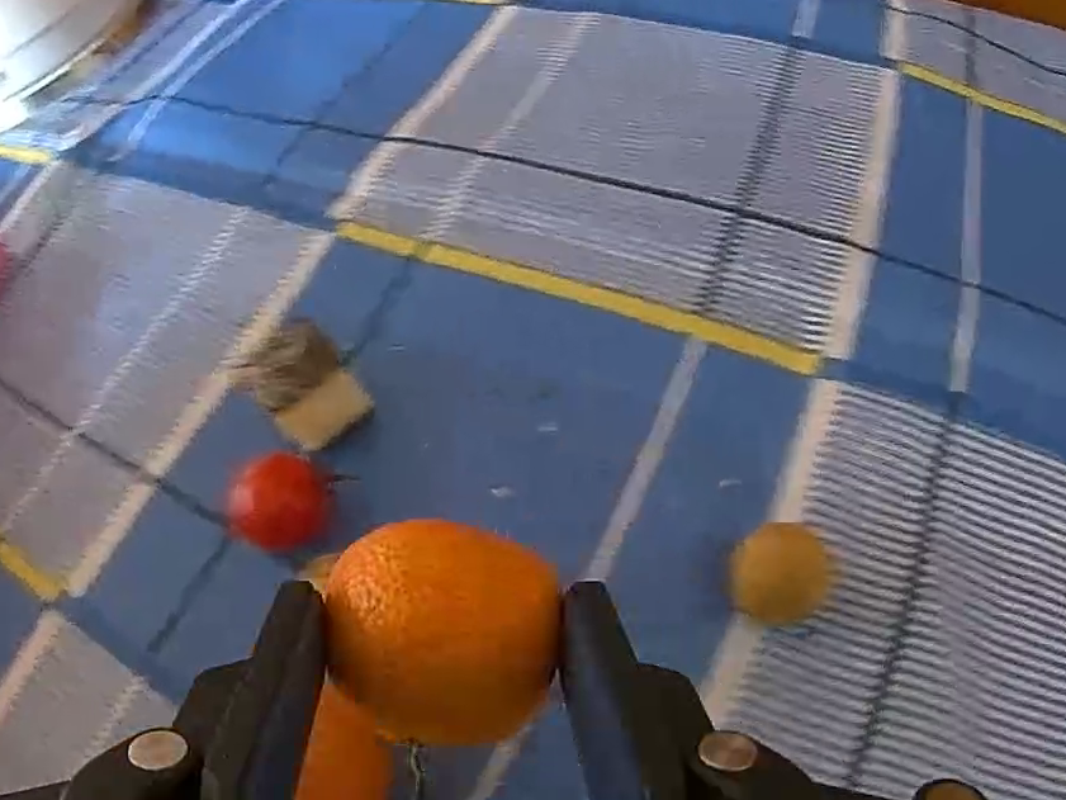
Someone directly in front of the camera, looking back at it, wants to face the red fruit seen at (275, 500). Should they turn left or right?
right
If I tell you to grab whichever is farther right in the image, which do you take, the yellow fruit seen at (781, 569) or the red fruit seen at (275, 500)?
the yellow fruit
